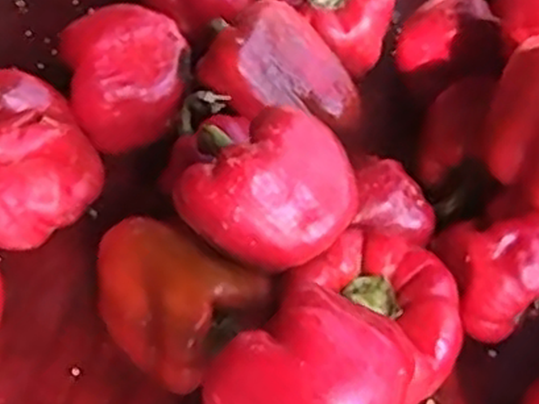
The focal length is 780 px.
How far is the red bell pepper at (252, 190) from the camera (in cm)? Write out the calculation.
Edges: (170, 188), (358, 190)
Actual size ≈ 8.8 cm
Apparent size = √((358 - 170)² + (190 - 188)²) = 188 px
Depth = focal length × actual size / apparent size = 780 × 8.8 / 188 = 36.5 cm
